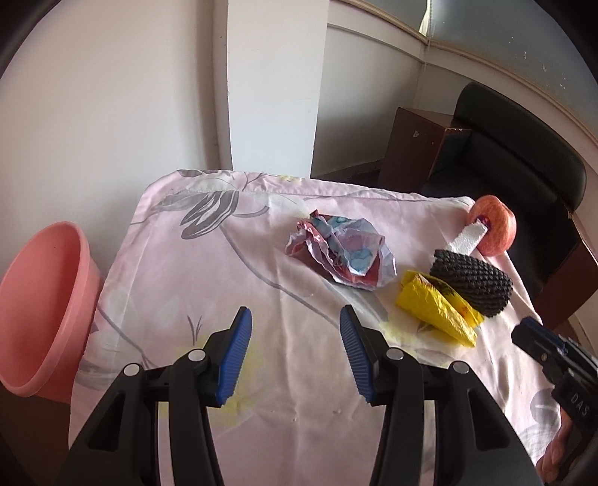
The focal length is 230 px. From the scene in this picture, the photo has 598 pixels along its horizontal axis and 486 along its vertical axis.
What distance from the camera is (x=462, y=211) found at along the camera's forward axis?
0.271 meters

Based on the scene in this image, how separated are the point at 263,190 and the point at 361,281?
15.6cm

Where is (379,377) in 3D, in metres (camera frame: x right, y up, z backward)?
(0.029, -0.044, -0.069)

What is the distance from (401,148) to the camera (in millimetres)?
654

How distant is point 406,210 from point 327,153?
3.003ft

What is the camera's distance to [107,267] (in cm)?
56.2

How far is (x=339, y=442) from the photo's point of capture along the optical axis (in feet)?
0.376

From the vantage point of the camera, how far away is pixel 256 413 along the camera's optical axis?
0.126 meters

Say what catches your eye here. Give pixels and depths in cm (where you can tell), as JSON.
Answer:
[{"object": "pink basin", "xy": [41, 318]}, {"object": "crumpled foil wrapper", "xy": [342, 258], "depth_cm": 20.0}, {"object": "pink flowered tablecloth", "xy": [307, 374], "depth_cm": 14.9}]

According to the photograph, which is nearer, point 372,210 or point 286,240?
point 286,240

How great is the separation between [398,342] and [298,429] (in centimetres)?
10.5

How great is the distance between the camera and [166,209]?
0.803 ft

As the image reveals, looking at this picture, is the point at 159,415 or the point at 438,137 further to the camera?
the point at 438,137

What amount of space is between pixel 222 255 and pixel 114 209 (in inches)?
21.07

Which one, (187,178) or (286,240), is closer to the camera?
(286,240)

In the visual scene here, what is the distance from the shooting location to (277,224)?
243 millimetres

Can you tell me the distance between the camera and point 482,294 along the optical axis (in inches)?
6.40

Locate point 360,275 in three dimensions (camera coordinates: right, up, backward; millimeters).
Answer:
(56, -19, -197)
